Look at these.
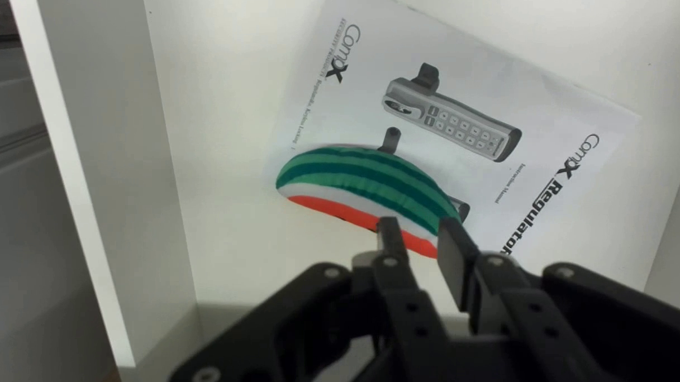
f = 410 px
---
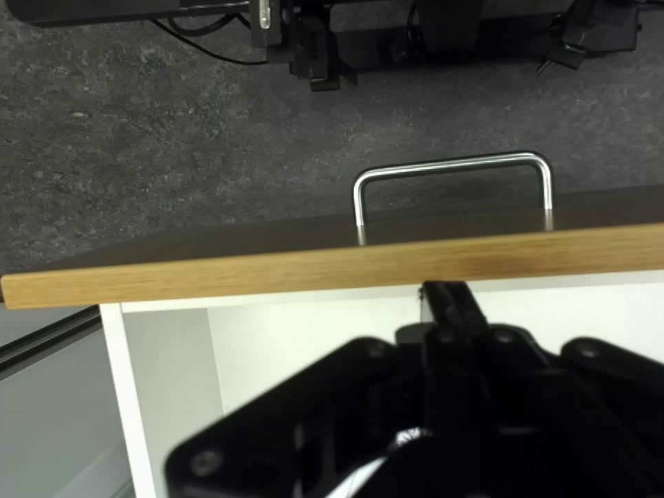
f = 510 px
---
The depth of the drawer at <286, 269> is 227 millimetres.
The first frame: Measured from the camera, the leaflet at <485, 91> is 269 millimetres away.
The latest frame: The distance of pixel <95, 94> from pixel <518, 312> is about 1149 millimetres.
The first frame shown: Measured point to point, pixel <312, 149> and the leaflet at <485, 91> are 124 millimetres apart.
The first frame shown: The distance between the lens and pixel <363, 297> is 120 millimetres.
